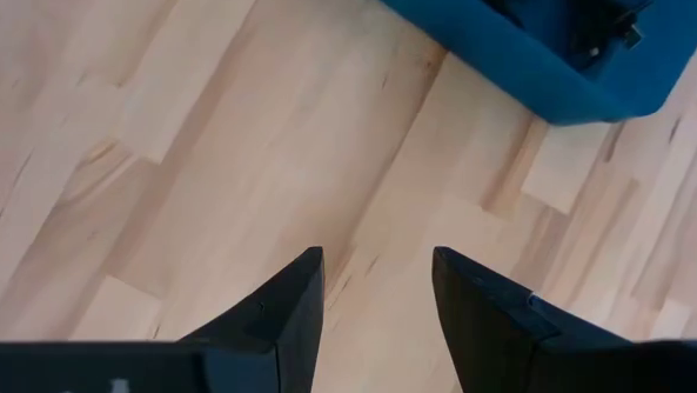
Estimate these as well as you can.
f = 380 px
**Range to point (386, 233) in millimeters?**
269

**Depth estimate for point (364, 230), please. [millimeters]**
268

**depth of point (460, 95)
[millimeters]**
278

**what is distance of point (8, 115) to the camera
[millimeters]**
251

**Depth reading at point (621, 333) in millimeters?**
281

